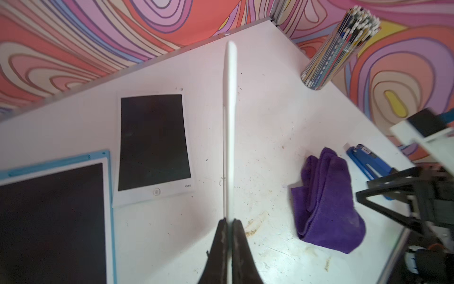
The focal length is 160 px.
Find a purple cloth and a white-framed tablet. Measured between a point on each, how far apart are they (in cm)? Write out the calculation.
Purple cloth: pixel (328, 221), depth ≈ 31.6 cm
White-framed tablet: pixel (153, 167), depth ≈ 33.4 cm
Gap across the image ≈ 37.0 cm
Depth gap = 33.4 - 31.6 = 1.8 cm
Straight-line distance = √(gap across the image² + depth gap²) = √(37.0² + 1.8²) = 37.0 cm
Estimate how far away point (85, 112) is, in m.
0.352
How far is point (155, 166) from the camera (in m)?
0.335
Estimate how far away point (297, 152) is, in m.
0.412
